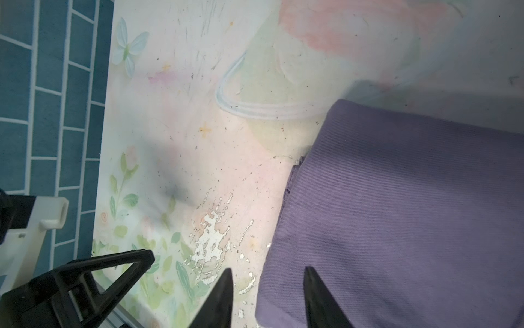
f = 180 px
(1) Please estimate how far the cloth seen at (402, 212) lies ahead of the gripper tips along its pointing axis. Answer in millimeters.
Solution: 53
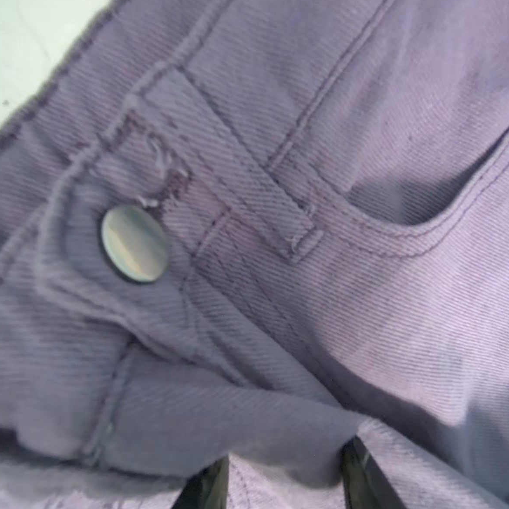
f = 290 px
(2) Please estimate how far the pale round button seen at (136, 241) lies ahead of the gripper tips along its pointing axis. Answer in millimeters.
Solution: 12
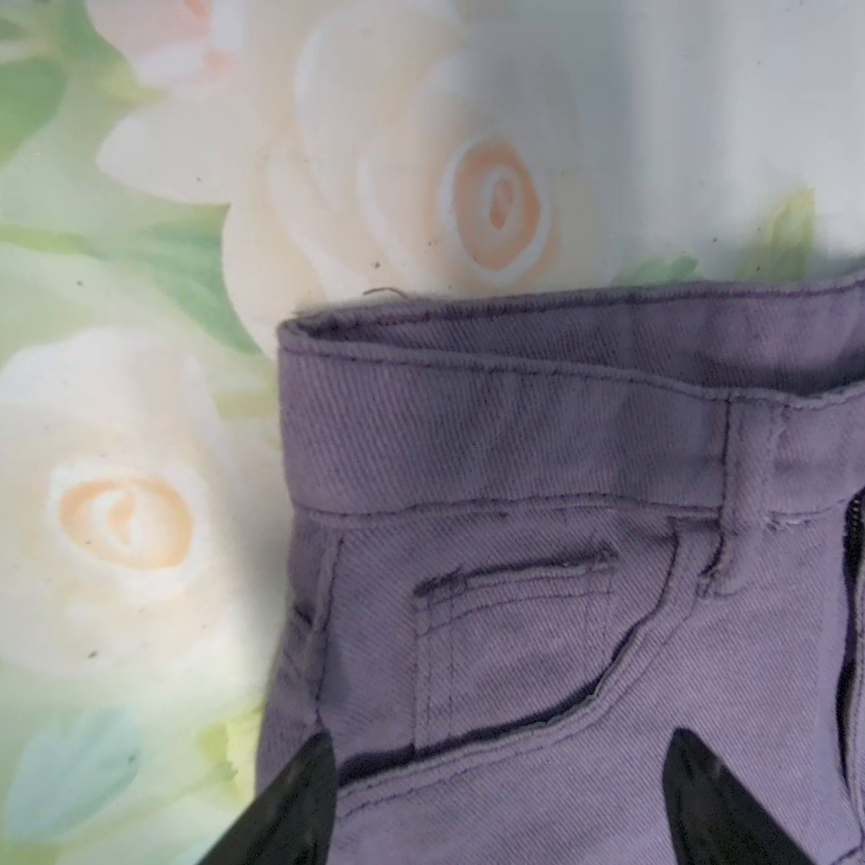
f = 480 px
(3) Please estimate how far the waistband seen at (571, 398) lies ahead of the gripper tips along its pointing axis. Answer in millimeters.
Solution: 48
